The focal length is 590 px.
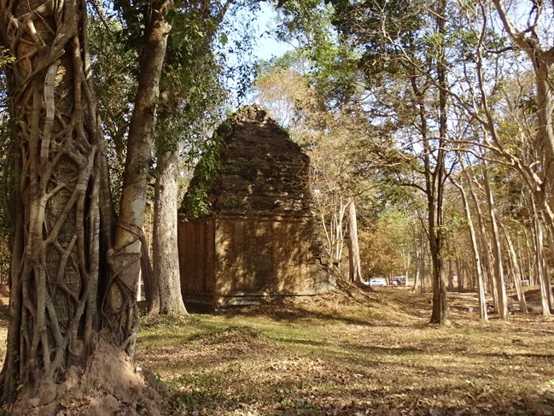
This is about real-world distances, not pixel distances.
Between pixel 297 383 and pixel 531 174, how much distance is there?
6776 mm

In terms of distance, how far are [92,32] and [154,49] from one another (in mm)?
3102

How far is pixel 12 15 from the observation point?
207 inches

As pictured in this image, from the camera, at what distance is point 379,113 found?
60.4 feet

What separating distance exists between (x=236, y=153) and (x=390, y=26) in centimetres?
652

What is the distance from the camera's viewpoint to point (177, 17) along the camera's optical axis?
243 inches

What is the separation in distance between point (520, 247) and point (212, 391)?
137 ft

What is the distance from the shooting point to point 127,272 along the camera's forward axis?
218 inches

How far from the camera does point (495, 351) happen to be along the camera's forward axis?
1371 cm

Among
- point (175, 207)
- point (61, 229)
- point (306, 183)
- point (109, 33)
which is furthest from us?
point (306, 183)

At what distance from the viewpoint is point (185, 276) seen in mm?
21008

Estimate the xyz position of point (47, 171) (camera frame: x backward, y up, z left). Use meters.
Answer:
(-5.06, 0.32, 2.04)

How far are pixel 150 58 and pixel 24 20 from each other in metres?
1.54

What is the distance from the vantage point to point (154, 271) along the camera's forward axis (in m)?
16.5

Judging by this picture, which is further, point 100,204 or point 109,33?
point 109,33

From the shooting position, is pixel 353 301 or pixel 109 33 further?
pixel 353 301

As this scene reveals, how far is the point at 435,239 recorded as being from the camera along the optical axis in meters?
17.7

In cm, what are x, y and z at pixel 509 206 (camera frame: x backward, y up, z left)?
(-2952, 13, -1102)

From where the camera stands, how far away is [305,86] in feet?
85.3

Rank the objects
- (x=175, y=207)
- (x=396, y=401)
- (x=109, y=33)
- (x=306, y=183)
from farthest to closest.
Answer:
1. (x=306, y=183)
2. (x=175, y=207)
3. (x=109, y=33)
4. (x=396, y=401)

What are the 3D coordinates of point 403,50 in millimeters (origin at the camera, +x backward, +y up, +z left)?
(-13874, 3664, -2917)

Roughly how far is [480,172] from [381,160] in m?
6.58

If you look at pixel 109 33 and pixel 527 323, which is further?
pixel 527 323
